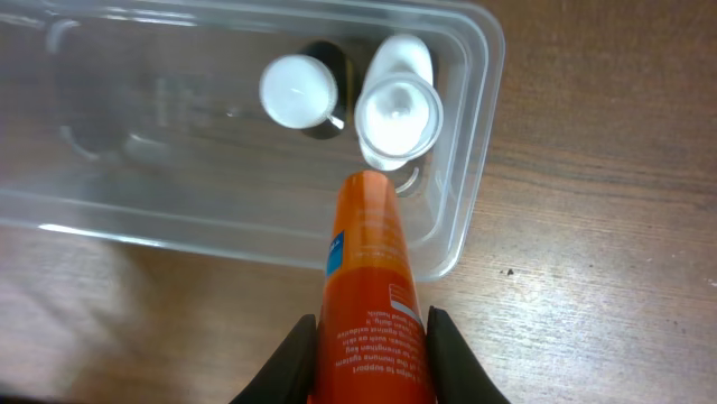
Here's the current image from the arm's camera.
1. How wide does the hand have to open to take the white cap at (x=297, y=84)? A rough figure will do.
3 centimeters
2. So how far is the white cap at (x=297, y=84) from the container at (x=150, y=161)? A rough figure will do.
20 centimeters
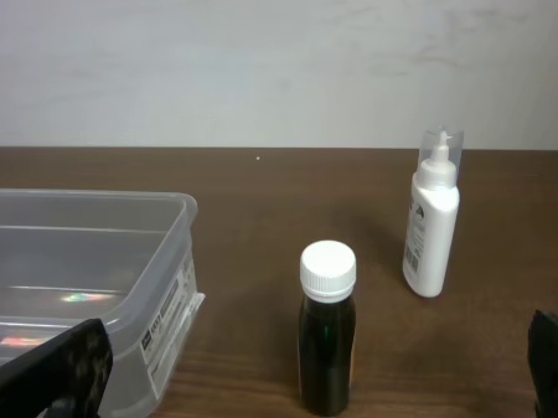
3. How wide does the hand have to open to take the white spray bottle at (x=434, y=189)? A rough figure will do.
3 centimeters
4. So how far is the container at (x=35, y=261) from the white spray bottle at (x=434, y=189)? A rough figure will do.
34 centimeters
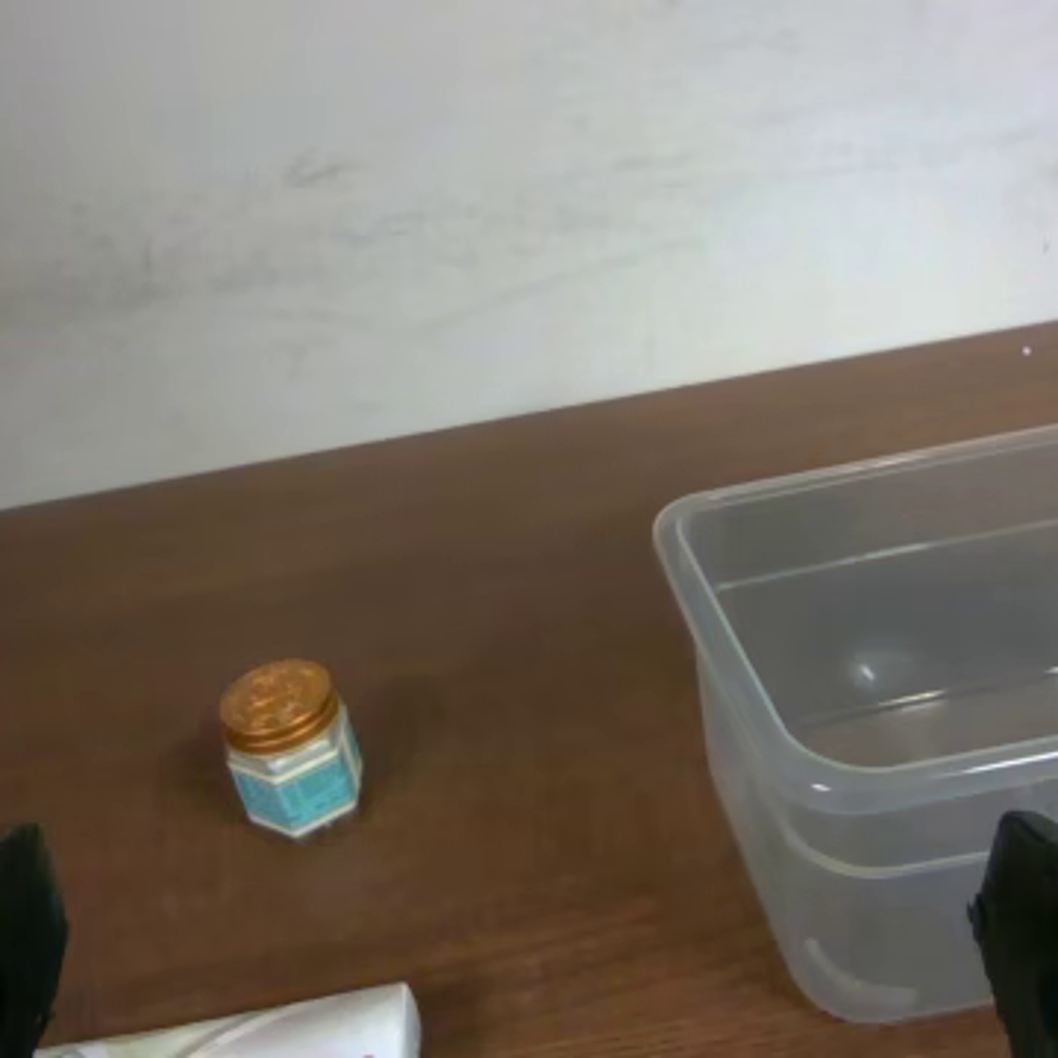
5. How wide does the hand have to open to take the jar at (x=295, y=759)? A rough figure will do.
4 centimeters
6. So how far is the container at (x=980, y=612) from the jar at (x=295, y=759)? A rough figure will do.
24 centimeters
